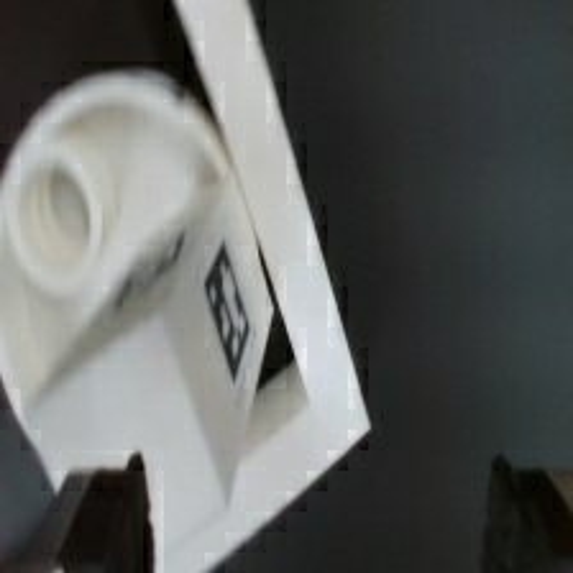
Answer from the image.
- how far the seat located at (78,193) from the upright leg located at (226,313)
Reply in plain English.
- Straight-line distance, the seat located at (78,193) to the upright leg located at (226,313): 3.1 inches.
- Please report the distance between the lens and the upright leg located at (226,313). Answer in a sentence.
- The upright leg located at (226,313) has a depth from the camera of 4.7 inches.
- What distance is there between the spot at (543,338) and the spot at (290,29)? Answer in a sentence.
- Taking depth into account, the spot at (543,338) and the spot at (290,29) are 6.0 inches apart.
- The spot at (226,126) and the spot at (180,241): distance? Answer in a sentence.
- A straight line from the spot at (226,126) to the spot at (180,241) would be 1.3 inches long.
- How far are the spot at (420,384) and the spot at (308,425) from each other? Answer in a sentence.
- The spot at (308,425) lies at a distance from the spot at (420,384) of about 2.7 inches.
